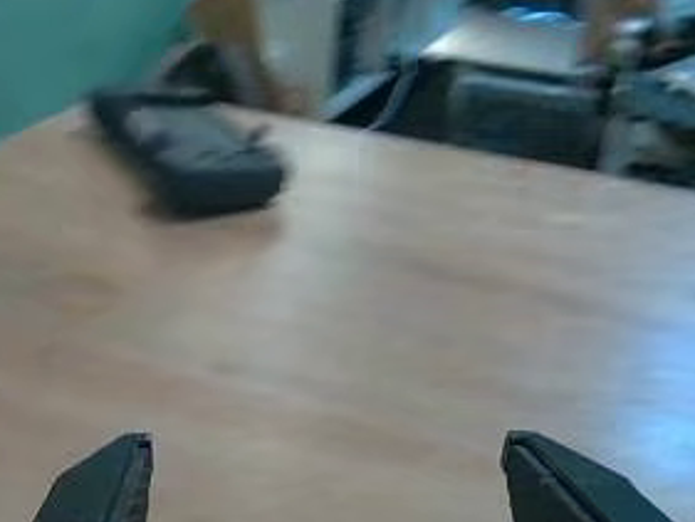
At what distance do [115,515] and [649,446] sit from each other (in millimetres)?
380

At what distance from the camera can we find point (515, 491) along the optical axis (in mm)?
109

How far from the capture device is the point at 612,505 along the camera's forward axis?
9.1 centimetres

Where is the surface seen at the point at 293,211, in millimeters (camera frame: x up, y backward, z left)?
(31, -650, 36)

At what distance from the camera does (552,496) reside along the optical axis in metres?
0.097

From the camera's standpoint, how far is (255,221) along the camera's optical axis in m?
0.626

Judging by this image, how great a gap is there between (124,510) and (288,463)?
31.1cm

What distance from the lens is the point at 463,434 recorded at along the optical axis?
426mm

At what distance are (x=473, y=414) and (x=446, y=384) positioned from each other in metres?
0.026

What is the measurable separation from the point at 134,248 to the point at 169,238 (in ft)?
0.080

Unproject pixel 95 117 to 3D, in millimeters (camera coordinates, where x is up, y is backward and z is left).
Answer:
(105, -726, 185)

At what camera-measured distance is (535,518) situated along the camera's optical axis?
10.2 centimetres

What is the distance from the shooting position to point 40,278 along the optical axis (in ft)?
1.723

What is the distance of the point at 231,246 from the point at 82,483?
501 mm

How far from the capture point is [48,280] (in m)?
0.523

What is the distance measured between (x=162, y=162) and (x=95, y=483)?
53.8 cm

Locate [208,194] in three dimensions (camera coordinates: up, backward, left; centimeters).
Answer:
(4.2, -63.5, 8.9)

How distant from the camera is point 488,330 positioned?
518 mm
